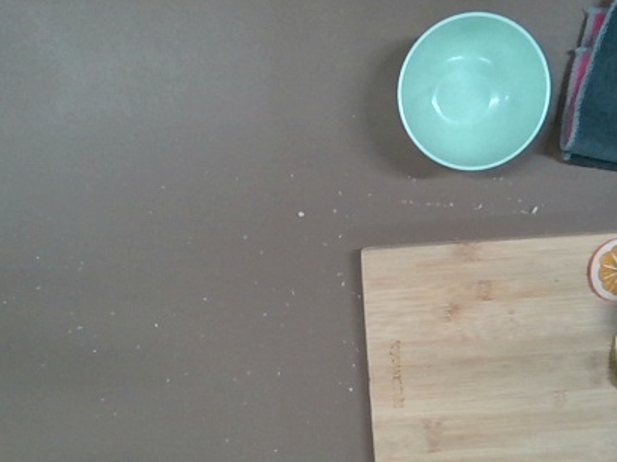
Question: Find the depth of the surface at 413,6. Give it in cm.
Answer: about 50.5 cm

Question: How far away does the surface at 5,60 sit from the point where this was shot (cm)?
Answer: about 54.2 cm

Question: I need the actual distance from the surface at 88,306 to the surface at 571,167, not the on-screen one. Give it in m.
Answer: about 0.468 m

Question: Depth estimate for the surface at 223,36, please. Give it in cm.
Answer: about 52.2 cm

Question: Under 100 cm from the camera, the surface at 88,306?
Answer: yep

